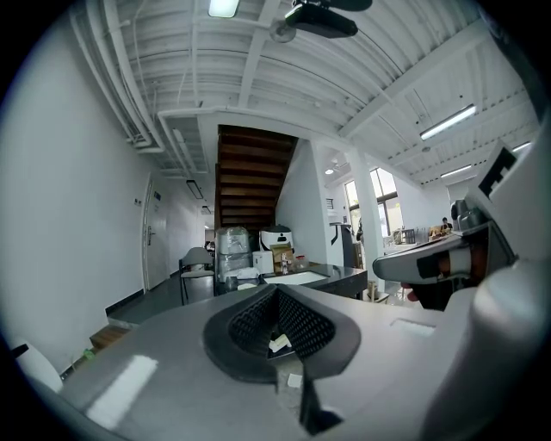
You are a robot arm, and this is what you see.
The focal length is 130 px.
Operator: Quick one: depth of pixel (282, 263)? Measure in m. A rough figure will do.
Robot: 1.1 m
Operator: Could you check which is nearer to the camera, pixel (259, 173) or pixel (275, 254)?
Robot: pixel (275, 254)
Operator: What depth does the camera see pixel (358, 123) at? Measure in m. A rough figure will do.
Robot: 1.6 m
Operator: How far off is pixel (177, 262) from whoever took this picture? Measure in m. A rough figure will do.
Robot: 3.0 m
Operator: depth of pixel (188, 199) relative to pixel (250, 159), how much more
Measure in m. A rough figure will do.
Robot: 1.7 m
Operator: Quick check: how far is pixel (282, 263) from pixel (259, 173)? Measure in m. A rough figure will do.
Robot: 1.9 m
